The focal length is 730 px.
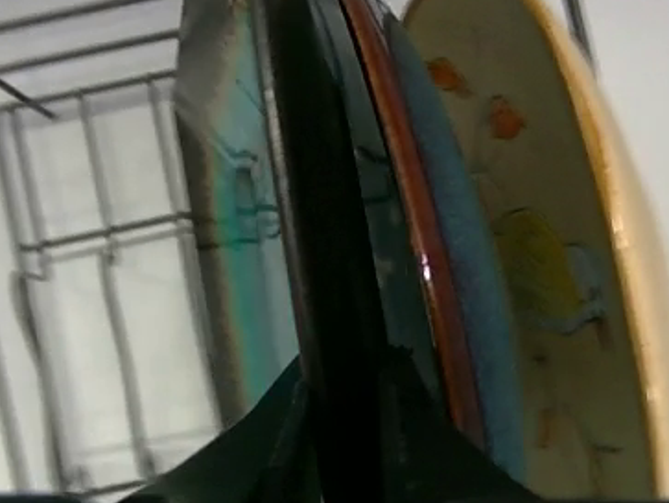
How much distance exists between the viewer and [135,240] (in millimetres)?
337

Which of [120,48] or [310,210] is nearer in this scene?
[310,210]

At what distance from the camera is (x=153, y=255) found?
336 mm

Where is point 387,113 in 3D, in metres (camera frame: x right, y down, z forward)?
(0.009, -0.024, 0.128)

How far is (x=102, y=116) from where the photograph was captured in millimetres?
340

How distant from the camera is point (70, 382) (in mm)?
337

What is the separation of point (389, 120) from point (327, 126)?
1.1cm

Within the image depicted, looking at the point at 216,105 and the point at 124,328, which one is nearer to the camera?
the point at 216,105

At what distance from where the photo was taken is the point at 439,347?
122 mm

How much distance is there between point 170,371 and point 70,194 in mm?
93

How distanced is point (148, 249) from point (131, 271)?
0.01 metres

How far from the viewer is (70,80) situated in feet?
1.12

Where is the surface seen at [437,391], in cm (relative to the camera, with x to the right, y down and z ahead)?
(1.8, 2.4, 12.2)

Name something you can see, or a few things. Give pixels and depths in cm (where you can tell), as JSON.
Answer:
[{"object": "dark glossy plate", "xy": [422, 245], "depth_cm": 12.4}, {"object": "tan plate", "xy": [570, 284]}, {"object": "teal plate", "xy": [231, 229]}]

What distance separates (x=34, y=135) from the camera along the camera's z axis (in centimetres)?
34.2

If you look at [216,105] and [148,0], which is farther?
[148,0]

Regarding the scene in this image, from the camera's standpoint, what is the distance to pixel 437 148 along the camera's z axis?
0.13 metres

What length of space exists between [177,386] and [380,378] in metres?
0.23
